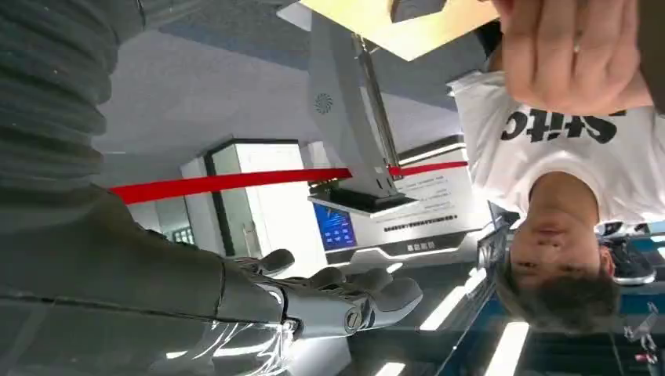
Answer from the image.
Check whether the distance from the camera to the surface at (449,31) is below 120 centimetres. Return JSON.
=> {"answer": true}
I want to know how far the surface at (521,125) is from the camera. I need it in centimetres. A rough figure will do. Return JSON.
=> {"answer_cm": 74}
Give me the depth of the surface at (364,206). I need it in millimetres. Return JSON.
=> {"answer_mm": 1495}
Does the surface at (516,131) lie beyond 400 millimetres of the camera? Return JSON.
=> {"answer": true}
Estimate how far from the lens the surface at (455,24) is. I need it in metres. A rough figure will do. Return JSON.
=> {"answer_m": 0.56}
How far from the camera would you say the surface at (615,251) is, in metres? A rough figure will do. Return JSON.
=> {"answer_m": 2.02}
